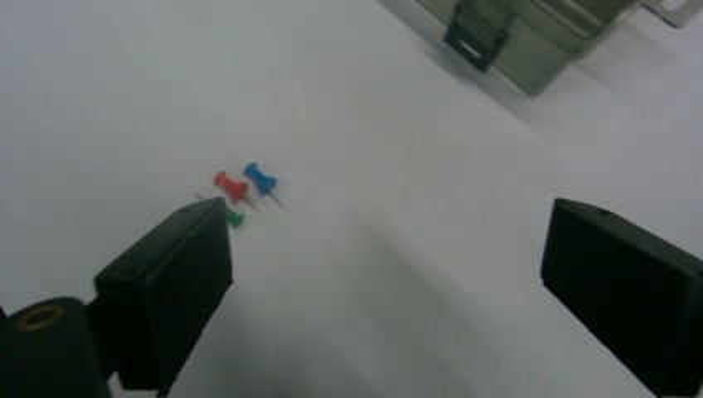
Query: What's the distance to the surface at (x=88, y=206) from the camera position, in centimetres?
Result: Depth: 15.3 cm.
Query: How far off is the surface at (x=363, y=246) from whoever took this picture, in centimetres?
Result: Estimated at 15.1 cm.
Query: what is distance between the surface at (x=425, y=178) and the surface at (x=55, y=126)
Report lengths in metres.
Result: Straight line: 0.170 m.
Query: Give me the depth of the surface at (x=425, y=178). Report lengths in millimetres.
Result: About 161 mm.
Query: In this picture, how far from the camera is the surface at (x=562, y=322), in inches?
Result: The depth is 5.6 in.
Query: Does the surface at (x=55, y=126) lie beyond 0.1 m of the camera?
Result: yes
